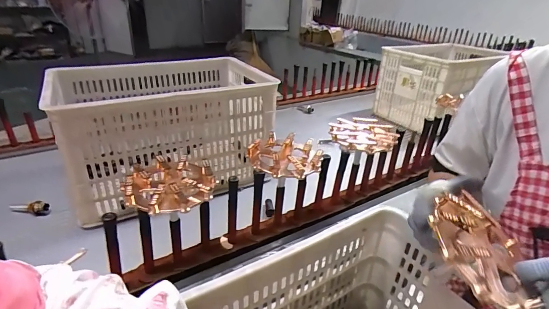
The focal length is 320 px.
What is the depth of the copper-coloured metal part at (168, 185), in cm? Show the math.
Endpoints: (120, 185), (216, 185)
Real size ~ 14.4 cm
Apparent size = 216 - 120 = 96 px
Depth = focal length * real size / apparent size = 320 * 14.4 / 96 = 48.0 cm
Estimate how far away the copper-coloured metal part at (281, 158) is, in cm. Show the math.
Endpoints: (247, 150), (324, 154)
Real size ~ 14.2 cm
Apparent size = sqrt((324 - 247)**2 + (154 - 150)**2) = 77 px
Depth = focal length * real size / apparent size = 320 * 14.2 / 77 = 59.0 cm
